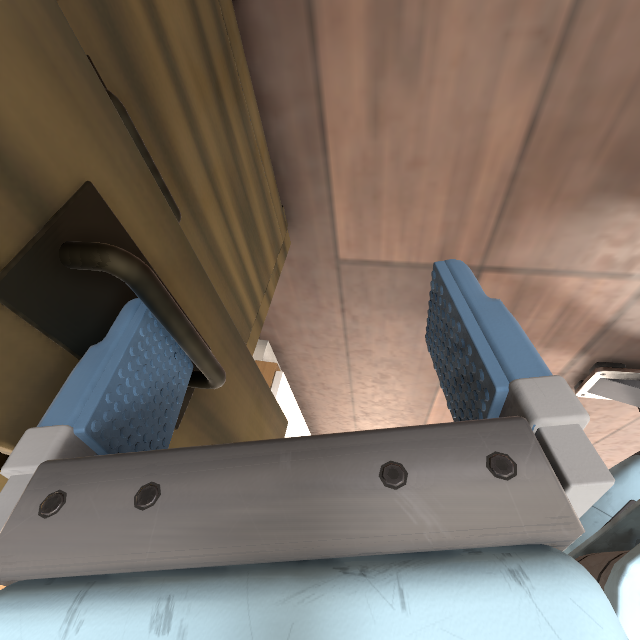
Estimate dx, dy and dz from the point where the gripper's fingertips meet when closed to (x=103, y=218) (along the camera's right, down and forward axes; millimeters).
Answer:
(-61, -32, -20)

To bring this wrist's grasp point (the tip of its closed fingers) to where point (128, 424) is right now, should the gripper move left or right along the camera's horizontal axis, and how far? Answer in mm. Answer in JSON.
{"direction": "left", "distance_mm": 47}

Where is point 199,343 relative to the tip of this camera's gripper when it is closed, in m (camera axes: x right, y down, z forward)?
(-0.038, 0.009, 0.001)

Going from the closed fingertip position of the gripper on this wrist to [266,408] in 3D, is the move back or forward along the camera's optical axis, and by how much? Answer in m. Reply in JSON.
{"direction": "forward", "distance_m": 0.154}

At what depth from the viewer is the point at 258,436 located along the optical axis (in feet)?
0.895

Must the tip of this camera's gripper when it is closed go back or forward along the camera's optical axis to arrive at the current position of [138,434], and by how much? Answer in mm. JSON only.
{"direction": "back", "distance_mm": 28}

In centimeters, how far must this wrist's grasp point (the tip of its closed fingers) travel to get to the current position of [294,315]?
64.7

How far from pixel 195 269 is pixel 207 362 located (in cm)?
5.1

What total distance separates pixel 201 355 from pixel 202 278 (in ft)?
0.175

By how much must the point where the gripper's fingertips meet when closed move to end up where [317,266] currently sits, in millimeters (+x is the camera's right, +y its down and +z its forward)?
(3, -96, 501)

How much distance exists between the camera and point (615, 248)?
0.487 metres

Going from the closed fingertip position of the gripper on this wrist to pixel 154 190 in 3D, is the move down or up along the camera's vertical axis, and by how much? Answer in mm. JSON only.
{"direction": "up", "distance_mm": 50}

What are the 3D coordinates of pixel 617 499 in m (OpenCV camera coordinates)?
(0.480, 0.289, 0.566)

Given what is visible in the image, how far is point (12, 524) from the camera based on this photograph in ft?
0.201

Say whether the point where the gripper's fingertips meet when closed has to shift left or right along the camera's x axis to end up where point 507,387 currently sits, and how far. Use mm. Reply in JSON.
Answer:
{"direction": "right", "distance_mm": 49}

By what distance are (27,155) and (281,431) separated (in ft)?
0.942

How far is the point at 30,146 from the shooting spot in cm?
9.0

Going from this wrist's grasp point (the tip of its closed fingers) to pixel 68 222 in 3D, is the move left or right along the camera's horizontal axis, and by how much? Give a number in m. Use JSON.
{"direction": "left", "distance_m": 0.064}

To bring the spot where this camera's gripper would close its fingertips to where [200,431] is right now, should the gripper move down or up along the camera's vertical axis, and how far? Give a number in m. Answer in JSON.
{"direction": "down", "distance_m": 0.059}

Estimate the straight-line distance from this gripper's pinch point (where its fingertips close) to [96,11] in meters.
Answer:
0.205
